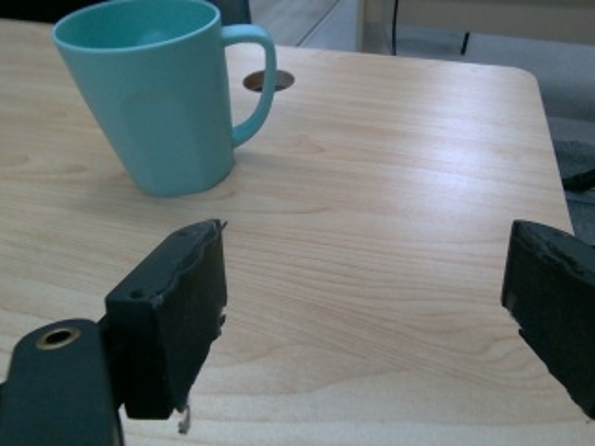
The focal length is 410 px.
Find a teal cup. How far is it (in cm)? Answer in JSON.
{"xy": [157, 90], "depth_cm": 20.9}
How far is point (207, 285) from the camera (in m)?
0.086
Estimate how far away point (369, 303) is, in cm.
20.7
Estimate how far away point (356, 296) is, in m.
0.211
